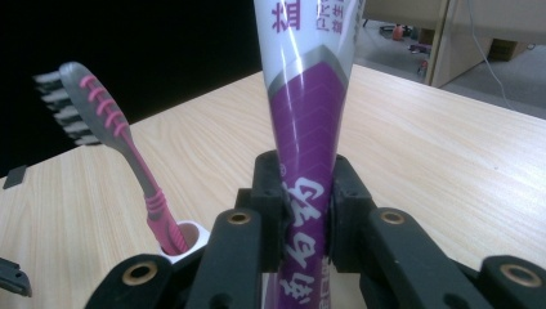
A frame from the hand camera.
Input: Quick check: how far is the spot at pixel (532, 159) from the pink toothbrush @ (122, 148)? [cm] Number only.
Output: 35.4
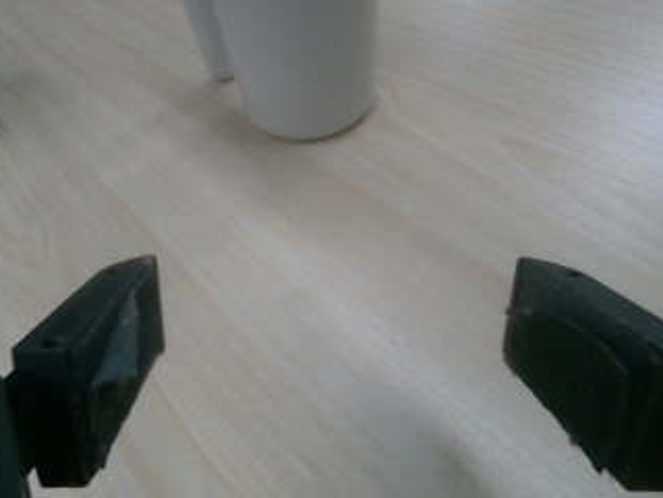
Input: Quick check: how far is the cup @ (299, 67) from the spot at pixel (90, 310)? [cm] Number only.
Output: 14.9
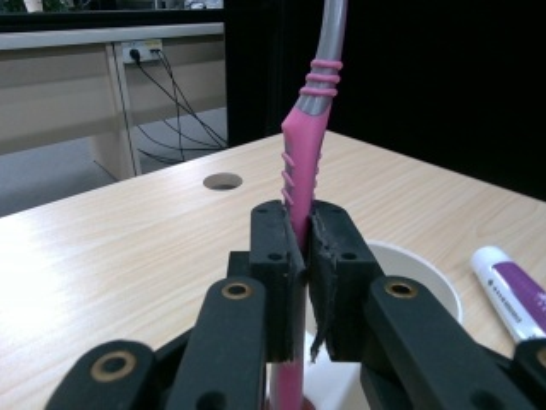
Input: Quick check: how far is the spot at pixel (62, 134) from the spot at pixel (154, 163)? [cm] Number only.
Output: 52.7
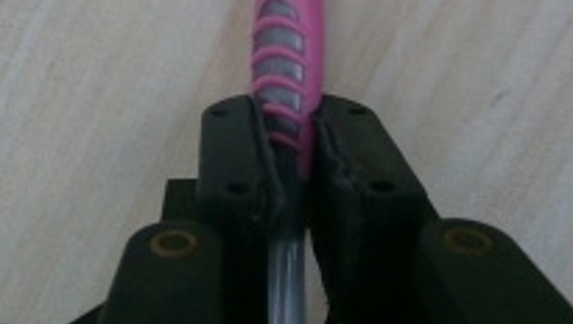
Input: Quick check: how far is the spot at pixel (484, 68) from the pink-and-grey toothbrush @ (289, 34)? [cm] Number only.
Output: 4.4
